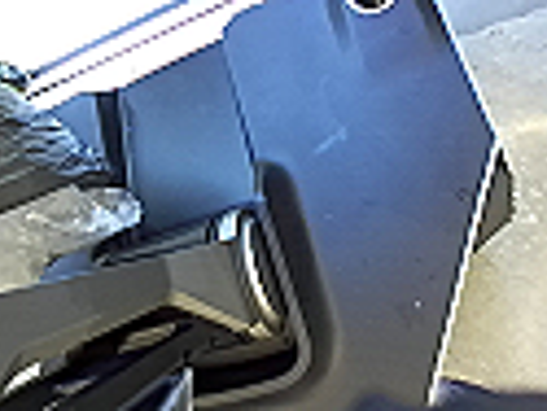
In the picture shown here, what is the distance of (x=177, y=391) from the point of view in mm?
107

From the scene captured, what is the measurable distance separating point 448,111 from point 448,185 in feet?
0.240

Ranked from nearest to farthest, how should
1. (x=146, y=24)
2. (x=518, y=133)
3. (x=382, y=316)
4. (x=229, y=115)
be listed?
(x=382, y=316), (x=229, y=115), (x=518, y=133), (x=146, y=24)

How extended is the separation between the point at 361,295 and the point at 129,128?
39.6 centimetres

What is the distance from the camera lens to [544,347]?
0.601 m

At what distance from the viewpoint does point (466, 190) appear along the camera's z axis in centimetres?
37.7

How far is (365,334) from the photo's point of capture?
0.386 m

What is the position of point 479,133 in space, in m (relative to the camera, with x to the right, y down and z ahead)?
(0.193, -0.068, 0.378)

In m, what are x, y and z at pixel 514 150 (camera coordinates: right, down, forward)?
(0.376, -0.086, 0.630)

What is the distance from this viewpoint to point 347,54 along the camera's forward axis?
0.425 meters

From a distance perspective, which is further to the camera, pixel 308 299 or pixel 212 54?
pixel 212 54

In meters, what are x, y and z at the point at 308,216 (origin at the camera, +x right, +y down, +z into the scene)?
(0.036, 0.012, 0.416)

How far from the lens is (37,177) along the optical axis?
0.310 m

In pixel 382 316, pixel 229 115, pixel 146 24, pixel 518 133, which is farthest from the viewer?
pixel 146 24

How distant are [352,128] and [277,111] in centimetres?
8.5

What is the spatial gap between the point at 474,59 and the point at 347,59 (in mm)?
349

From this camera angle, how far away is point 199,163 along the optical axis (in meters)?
0.514

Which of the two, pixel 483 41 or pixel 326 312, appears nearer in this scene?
pixel 326 312

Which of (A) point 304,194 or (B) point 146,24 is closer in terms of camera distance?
(A) point 304,194

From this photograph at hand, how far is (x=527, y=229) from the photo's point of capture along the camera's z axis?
2.022 ft

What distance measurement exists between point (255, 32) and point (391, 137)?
20.0cm

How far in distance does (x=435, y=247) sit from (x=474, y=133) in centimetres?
11.4

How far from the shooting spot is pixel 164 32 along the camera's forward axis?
2.680 ft
